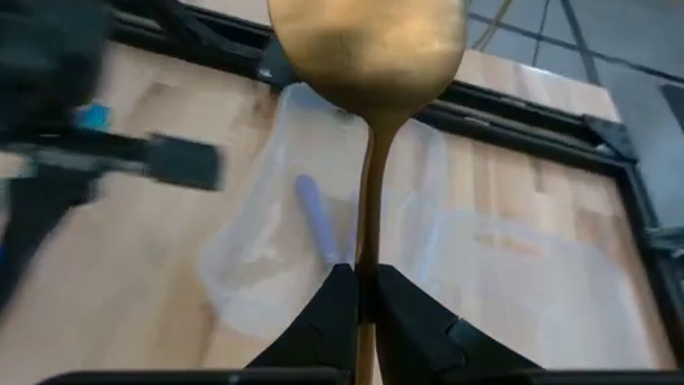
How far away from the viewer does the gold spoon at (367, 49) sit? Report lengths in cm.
Roughly 8.9 centimetres.
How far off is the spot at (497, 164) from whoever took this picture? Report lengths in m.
Roughly 0.481 metres.
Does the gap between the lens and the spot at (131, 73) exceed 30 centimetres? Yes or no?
Yes.
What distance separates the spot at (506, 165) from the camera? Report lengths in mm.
Roughly 484 millimetres.
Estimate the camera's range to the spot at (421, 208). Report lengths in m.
Roughly 0.414 metres.
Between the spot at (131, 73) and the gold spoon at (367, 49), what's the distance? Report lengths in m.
Roughly 0.420 metres.
